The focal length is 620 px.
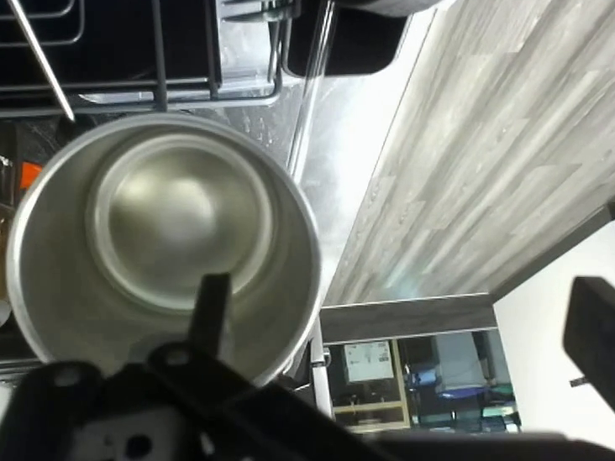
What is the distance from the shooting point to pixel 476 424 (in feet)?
17.597

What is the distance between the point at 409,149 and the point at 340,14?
101.77 inches

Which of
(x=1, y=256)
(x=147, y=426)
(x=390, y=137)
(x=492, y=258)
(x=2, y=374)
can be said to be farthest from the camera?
(x=492, y=258)

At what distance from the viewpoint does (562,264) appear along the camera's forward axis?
4219 mm

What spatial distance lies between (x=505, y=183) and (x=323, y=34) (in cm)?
315.4

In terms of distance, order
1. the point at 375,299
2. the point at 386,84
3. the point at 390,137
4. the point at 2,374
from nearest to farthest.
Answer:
the point at 386,84 < the point at 2,374 < the point at 390,137 < the point at 375,299

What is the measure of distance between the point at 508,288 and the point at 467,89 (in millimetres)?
3097

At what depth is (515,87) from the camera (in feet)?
7.894

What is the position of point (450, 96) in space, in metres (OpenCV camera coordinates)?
(0.557, -0.525, 2.420)

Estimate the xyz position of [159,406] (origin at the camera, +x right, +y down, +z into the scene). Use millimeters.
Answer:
(-27, 32, 111)

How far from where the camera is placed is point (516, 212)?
3.650m

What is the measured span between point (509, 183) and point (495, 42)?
130.8 cm

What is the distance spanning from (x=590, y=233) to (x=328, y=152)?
11.832 ft

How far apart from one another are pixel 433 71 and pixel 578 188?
1562 mm

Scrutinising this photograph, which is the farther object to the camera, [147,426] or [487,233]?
[487,233]

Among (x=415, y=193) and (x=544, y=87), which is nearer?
(x=544, y=87)

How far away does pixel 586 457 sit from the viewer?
9.4cm

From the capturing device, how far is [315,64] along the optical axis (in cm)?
31.7

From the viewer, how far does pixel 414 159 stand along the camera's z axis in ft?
9.615

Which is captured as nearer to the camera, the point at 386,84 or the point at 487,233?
the point at 386,84

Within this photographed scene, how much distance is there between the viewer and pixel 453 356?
18.137ft

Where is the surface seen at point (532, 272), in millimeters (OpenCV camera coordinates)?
(1696, 316, 4730)

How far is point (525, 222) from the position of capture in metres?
3.844
